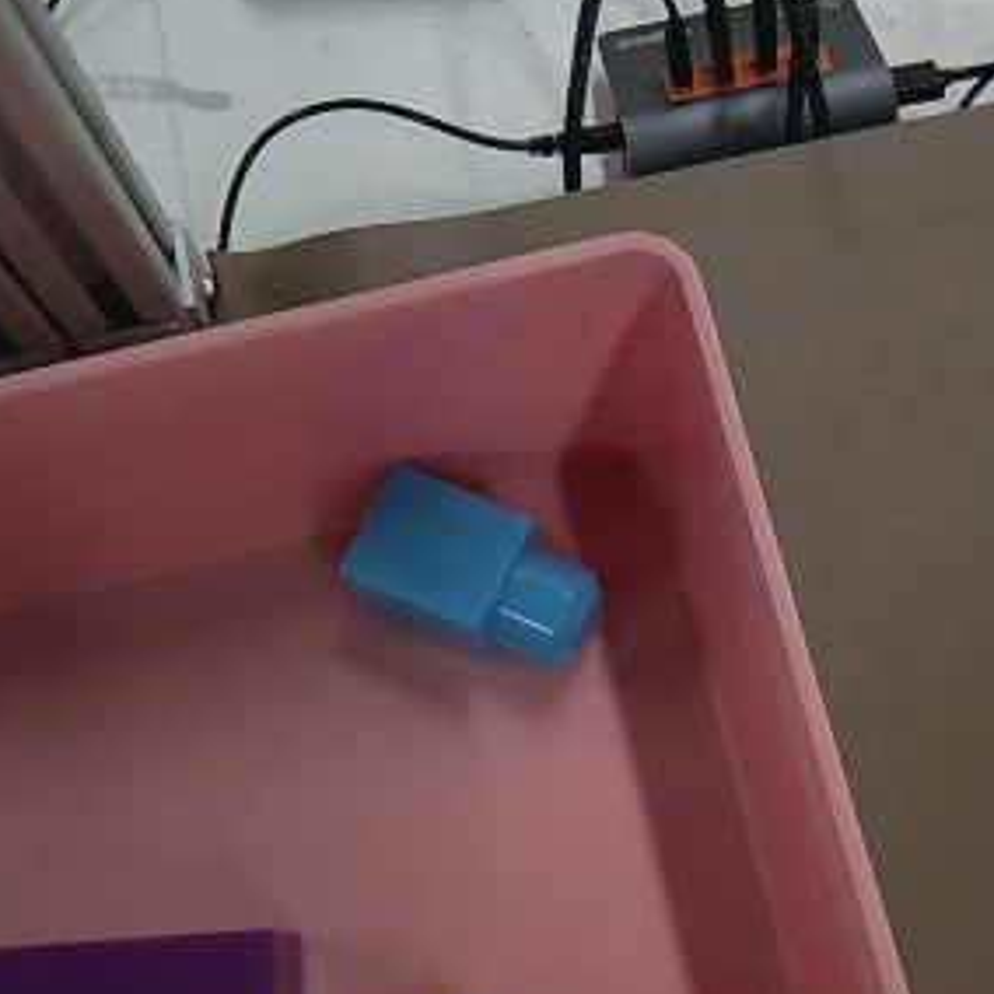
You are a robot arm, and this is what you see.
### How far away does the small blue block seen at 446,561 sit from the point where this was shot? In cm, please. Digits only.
38.6

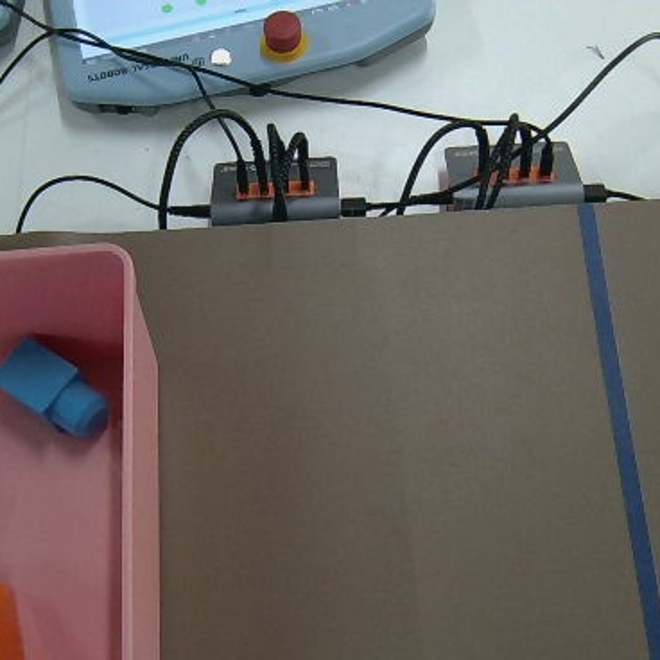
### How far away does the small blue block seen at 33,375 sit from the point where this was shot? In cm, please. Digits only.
44.2

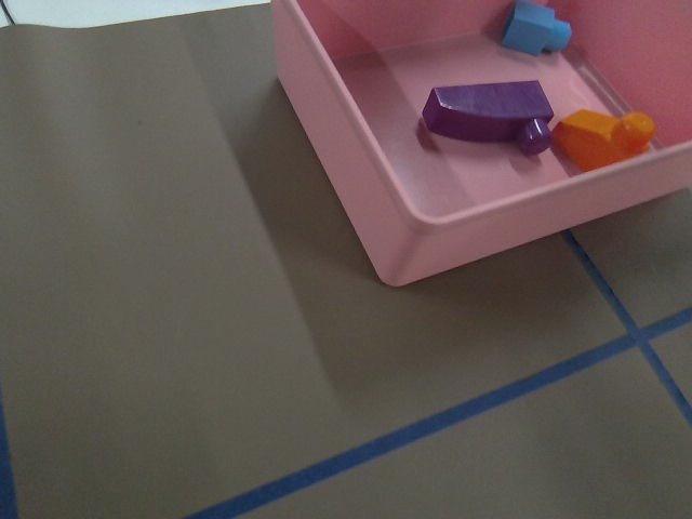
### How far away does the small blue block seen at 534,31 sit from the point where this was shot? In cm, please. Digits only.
46.4

